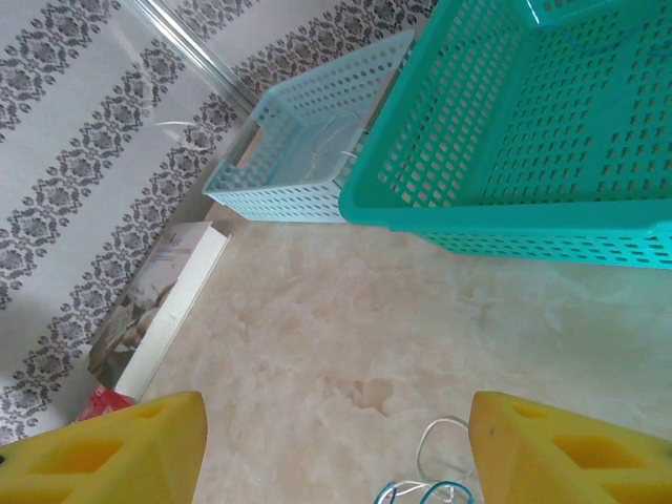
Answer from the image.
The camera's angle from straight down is 54°.
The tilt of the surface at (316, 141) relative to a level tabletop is 1°.
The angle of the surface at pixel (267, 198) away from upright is 4°.
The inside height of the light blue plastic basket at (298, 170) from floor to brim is 8 cm.
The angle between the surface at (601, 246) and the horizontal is 75°.
